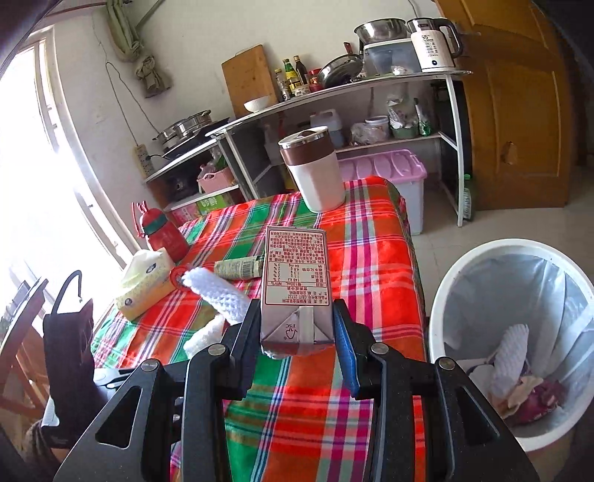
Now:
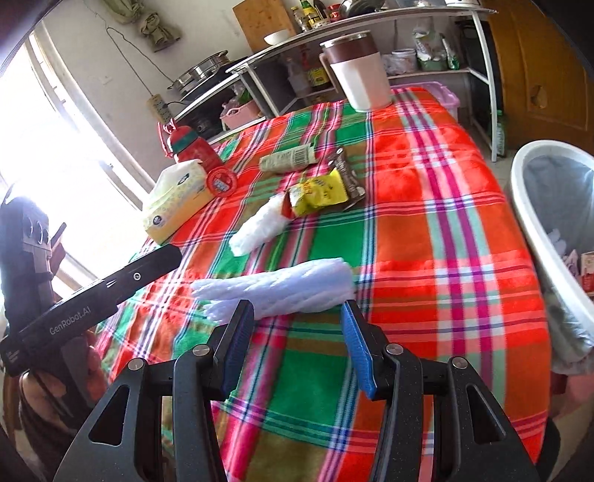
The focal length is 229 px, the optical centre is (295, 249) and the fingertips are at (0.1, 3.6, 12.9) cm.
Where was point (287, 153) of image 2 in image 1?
[237, 263]
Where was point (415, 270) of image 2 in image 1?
[314, 395]
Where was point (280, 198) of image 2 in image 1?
[223, 319]
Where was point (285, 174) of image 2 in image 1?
[234, 281]
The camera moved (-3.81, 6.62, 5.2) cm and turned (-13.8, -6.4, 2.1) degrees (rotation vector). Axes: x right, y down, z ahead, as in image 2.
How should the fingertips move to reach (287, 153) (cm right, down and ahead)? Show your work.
In image 1: (237, 263)
Lens distortion: too large to triangulate
Depth by eye ≈ 27.5 cm
Right of the camera ≈ -1.0 cm
Down from the camera ≈ -12.3 cm
Offset = (right, down, depth) - fingertips = (-1.0, -12.3, 27.5) - (0.1, 3.6, 12.9) = (-1.1, -15.9, 14.6) cm
Between the fingers? no
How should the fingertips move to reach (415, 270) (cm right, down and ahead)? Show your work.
In image 1: (314, 395)
Lens distortion: too large to triangulate
Depth by eye ≈ 13.3 cm
Right of the camera ≈ 7.7 cm
Down from the camera ≈ 1.4 cm
Offset = (right, down, depth) - fingertips = (7.7, 1.4, 13.3) - (0.1, 3.6, 12.9) = (7.6, -2.2, 0.4) cm
Between the fingers? no
